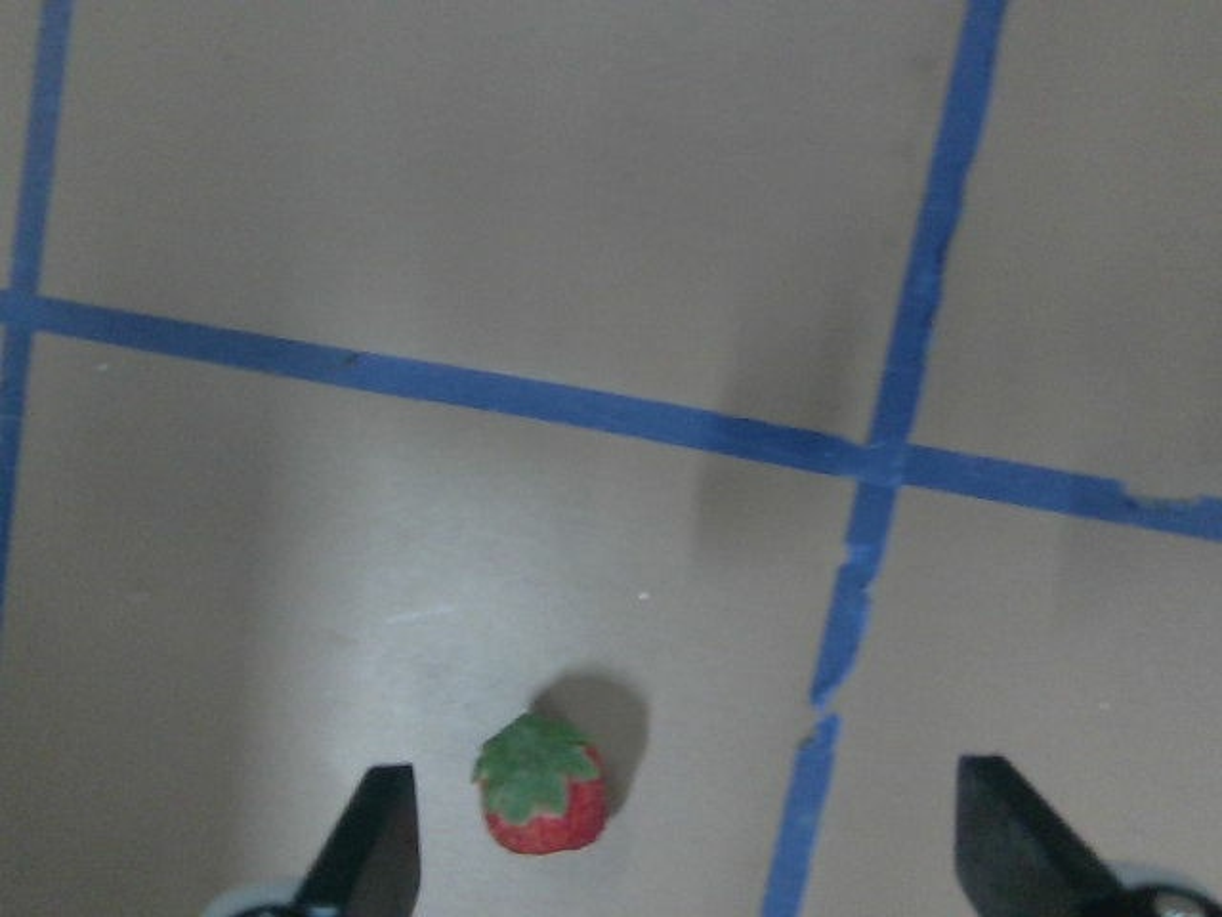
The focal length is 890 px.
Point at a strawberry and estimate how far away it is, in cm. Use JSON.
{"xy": [537, 774], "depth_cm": 20.6}
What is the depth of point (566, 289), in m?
0.22
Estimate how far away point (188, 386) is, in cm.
24.2
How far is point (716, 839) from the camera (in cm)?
22.9
